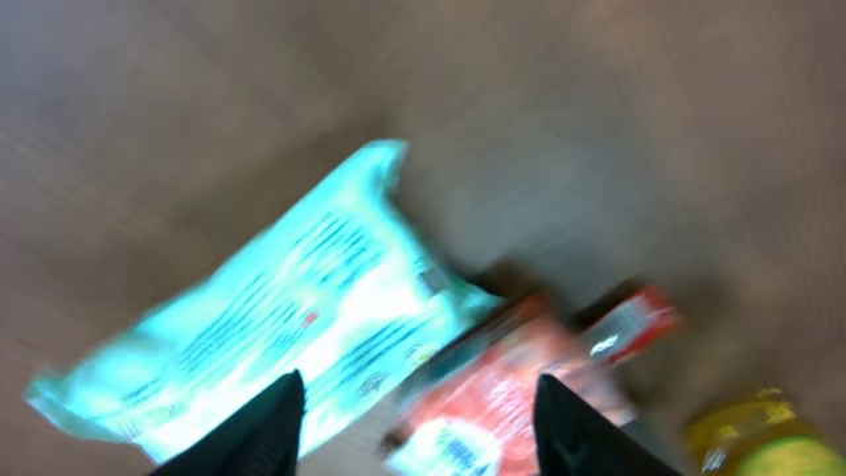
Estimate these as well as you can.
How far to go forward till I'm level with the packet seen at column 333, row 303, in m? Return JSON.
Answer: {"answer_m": 0.052}
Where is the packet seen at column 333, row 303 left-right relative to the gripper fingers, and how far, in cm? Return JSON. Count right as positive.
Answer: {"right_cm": -2.9}
